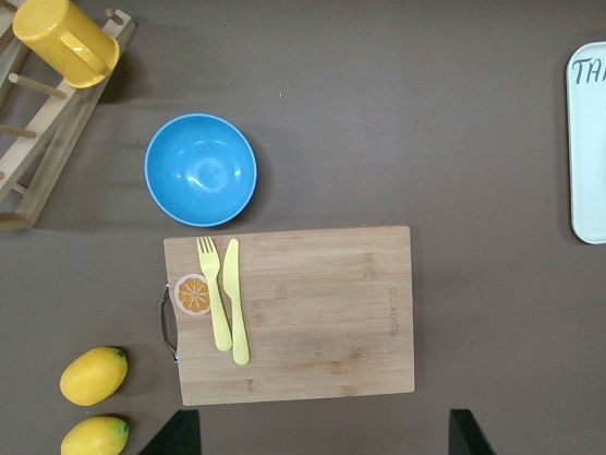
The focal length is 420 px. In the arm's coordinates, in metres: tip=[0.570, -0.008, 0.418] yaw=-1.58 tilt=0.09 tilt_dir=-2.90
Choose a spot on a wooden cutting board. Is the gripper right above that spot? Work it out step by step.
Wooden cutting board: at (328, 291)
Where the gripper would land: (338, 252)
Gap right in the picture ≈ -0.015 m
Gap up in the picture ≈ -0.052 m
Picture right, in the arm's axes = (cos(yaw), sin(yaw)) = (cos(-1.58), sin(-1.58)) = (-0.009, -1.000)
Picture up, in the arm's axes = (-sin(yaw), cos(yaw)) = (1.000, -0.009)
Move = gap right × picture right + gap up × picture up = -0.015 × (-0.009, -1.000) + (-0.052) × (1.000, -0.009) = (-0.052, 0.015) m
New position = tip + move = (0.570, -0.008) + (-0.052, 0.015) = (0.518, 0.007) m
Length of the move = √((-0.052)² + 0.015²) = 0.054 m
Lined up (within 0.02 m)? 0.054 ≥ 0.02, so no
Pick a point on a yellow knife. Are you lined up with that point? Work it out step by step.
Yellow knife: at (231, 265)
Where the gripper would land: (338, 252)
Gap right in the picture ≈ -0.142 m
Gap up in the picture ≈ -0.012 m
Picture right, in the arm's axes = (cos(yaw), sin(yaw)) = (cos(-1.58), sin(-1.58)) = (-0.009, -1.000)
Picture up, in the arm's axes = (-sin(yaw), cos(yaw)) = (1.000, -0.009)
Move = gap right × picture right + gap up × picture up = -0.142 × (-0.009, -1.000) + (-0.012) × (1.000, -0.009) = (-0.011, 0.142) m
New position = tip + move = (0.570, -0.008) + (-0.011, 0.142) = (0.559, 0.134) m
Length of the move = √((-0.011)² + 0.142²) = 0.142 m
Lined up (within 0.02 m)? 0.142 ≥ 0.02, so no
